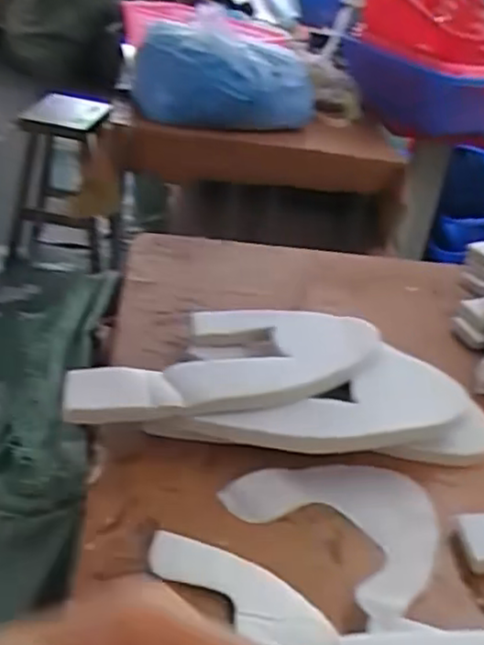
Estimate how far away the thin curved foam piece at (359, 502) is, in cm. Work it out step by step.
Edge pixels: (236, 478), (403, 618)
Actual size ≈ 19.8 cm
Size in the image = √((403 − 236)² + (618 − 478)²) = 218 px
Focal length ≈ 680 px
Distance = focal length × actual size ÷ size in the image = 680 × 19.8 ÷ 218 = 61.8 cm
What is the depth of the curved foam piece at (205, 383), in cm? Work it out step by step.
Edge pixels: (66, 378), (381, 344)
Actual size ≈ 33.5 cm
Size in the image = √((381 − 66)² + (378 − 344)²) = 317 px
Distance = focal length × actual size ÷ size in the image = 680 × 33.5 ÷ 317 = 71.9 cm
